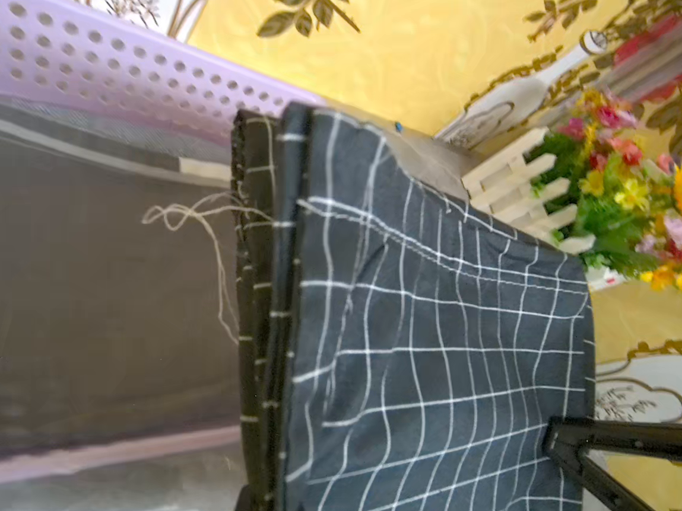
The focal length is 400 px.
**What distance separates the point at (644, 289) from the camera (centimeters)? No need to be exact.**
68 centimeters from the camera.

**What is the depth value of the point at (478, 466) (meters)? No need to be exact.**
That's 0.20 meters.

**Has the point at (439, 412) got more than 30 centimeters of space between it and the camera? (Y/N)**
N

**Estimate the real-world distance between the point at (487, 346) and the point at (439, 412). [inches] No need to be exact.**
roughly 2 inches

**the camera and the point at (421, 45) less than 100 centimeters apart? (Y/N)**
Y

